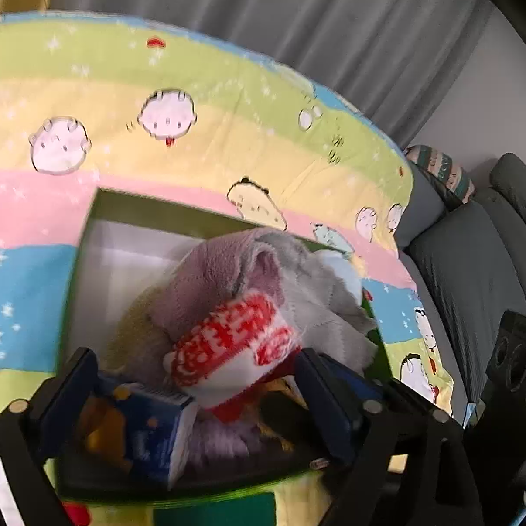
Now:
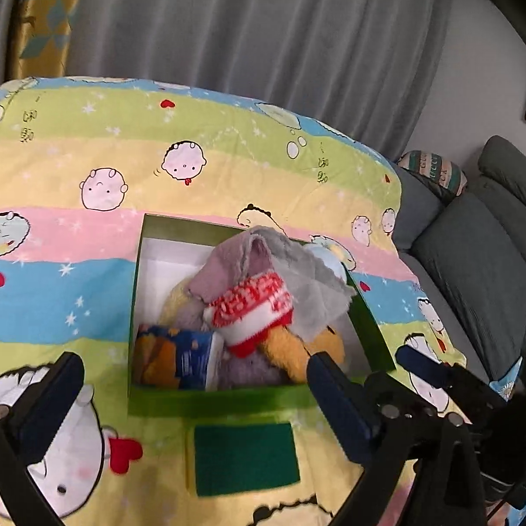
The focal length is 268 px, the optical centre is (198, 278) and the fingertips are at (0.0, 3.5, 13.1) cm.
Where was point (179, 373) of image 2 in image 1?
[130, 454]
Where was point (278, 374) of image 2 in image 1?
[266, 443]
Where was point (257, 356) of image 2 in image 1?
[239, 420]
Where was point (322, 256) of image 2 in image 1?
[343, 273]
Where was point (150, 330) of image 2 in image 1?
[90, 386]
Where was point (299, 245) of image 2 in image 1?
[315, 255]
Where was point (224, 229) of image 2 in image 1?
[210, 217]
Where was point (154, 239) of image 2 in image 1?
[109, 221]
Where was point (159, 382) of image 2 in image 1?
[103, 455]
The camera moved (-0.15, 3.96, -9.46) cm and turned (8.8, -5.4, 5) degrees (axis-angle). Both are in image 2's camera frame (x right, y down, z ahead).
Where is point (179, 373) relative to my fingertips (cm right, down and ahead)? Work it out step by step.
Match in image 1: (130, 454)
Lens distortion: too large to triangulate
Depth ≈ 19.5 cm
Right of the camera ≈ -1.5 cm
Down from the camera ≈ 7.2 cm
From the fingertips = (right, down, depth) - fingertips = (-1.5, 7.2, 19.5) - (0.0, 3.5, 13.1) = (-1.5, 3.7, 6.4) cm
Would the fingertips close on that exact spot? no
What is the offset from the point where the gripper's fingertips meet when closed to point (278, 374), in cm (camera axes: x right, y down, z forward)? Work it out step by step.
Match in image 1: (266, 443)
Lens distortion: too large to triangulate
Depth ≈ 22.2 cm
Right of the camera ≈ 7.1 cm
Down from the camera ≈ 8.6 cm
From the fingertips = (right, down, depth) - fingertips = (7.1, 8.6, 22.2) - (0.0, 3.5, 13.1) = (7.1, 5.1, 9.1) cm
Would the fingertips close on that exact spot? no
